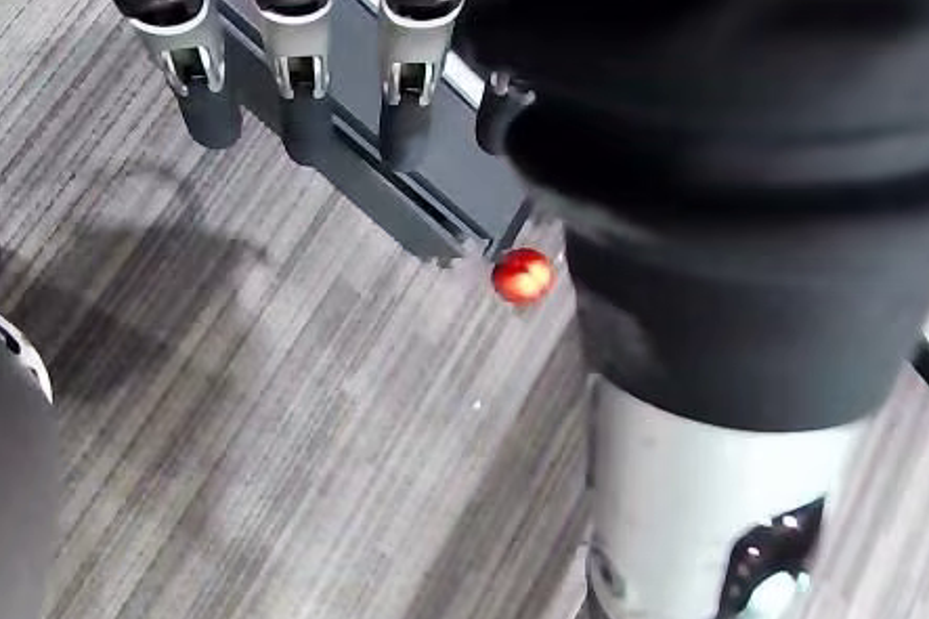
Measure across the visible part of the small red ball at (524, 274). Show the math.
Physical span ≈ 6.2 cm
Edges: (501, 298), (544, 255)
Span in the image = √((544 - 501)² + (298 - 255)²) = 61 px
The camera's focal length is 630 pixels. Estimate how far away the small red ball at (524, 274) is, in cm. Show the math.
Distance = focal length · physical span / span in the image = 630 · 6.2 / 61 = 64.0 cm
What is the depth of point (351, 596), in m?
0.660
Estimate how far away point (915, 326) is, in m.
0.072
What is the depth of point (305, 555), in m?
0.639
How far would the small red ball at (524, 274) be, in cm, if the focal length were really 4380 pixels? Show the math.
Distance = focal length · physical span / span in the image = 4380 · 6.2 / 61 = 445.2 cm
